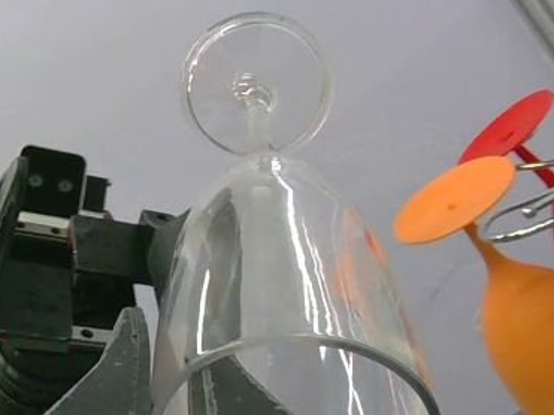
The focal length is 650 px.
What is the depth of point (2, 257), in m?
0.269
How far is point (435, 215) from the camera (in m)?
0.372
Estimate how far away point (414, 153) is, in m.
0.806
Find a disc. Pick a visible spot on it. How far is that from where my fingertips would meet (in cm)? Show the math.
Where the fingertips would meet: at (175, 324), depth ≈ 15.0 cm
Disc: at (460, 196), depth ≈ 37.1 cm
Ahead = object depth − fingertip depth = 37.1 − 15.0 = 22.1 cm
Right of the fingertips ≈ 16.2 cm
Down from the fingertips ≈ -4.9 cm
Distance = √(ahead² + right² + down²) = √(22.1² + 16.2² + (-4.9)²) = 27.8 cm
